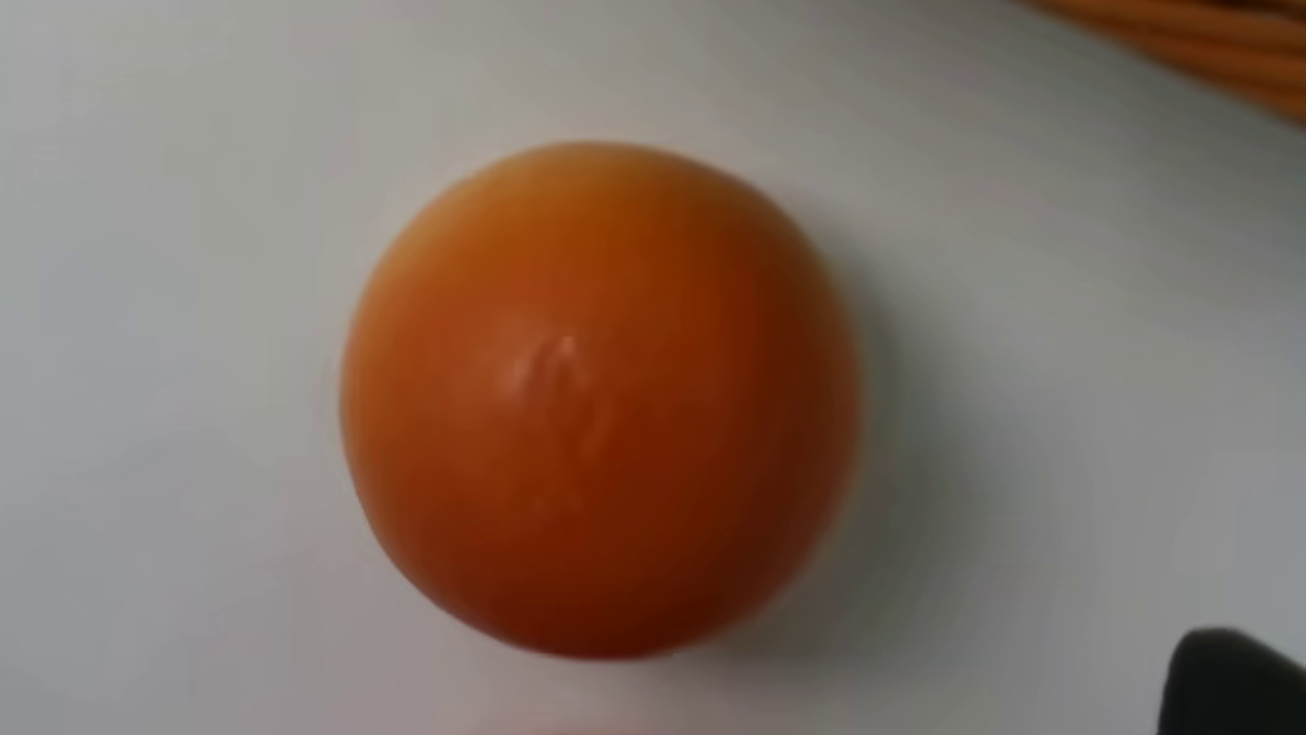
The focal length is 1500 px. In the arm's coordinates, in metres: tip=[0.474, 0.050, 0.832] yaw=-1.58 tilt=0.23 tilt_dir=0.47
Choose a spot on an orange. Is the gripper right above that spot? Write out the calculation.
Orange: at (599, 394)
Spot straight below the gripper: (574, 473)
Error right in the picture ≈ 0.003 m
Error up in the picture ≈ 0.009 m
Picture right, in the arm's axes = (cos(yaw), sin(yaw)) = (cos(-1.58), sin(-1.58)) = (-0.009, -1.000)
Picture up, in the arm's axes = (-sin(yaw), cos(yaw)) = (1.000, -0.009)
Move = error right × picture right + error up × picture up = 0.003 × (-0.009, -1.000) + 0.009 × (1.000, -0.009) = (0.009, -0.003) m
Goal = tip + move = (0.474, 0.050) + (0.009, -0.003) = (0.483, 0.047) m
Length of the move = √(0.009² + (-0.003)²) = 0.009 m
Lined up (within 0.02 m)? 0.009 < 0.02, so yes
